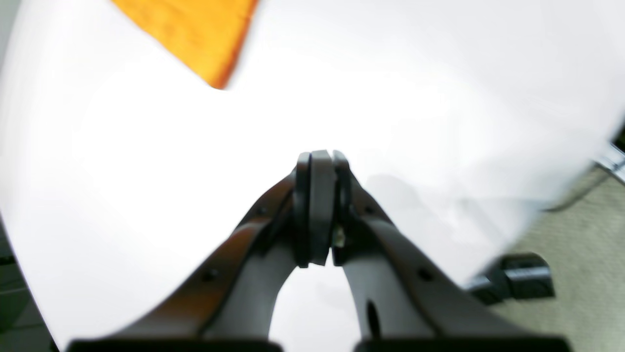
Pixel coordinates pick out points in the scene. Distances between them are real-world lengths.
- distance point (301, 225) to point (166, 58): 0.293 m
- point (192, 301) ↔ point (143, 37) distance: 0.349 m
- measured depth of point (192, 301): 0.055 m
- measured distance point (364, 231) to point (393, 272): 0.018 m
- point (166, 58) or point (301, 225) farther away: Point (166, 58)
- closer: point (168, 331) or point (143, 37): Point (168, 331)
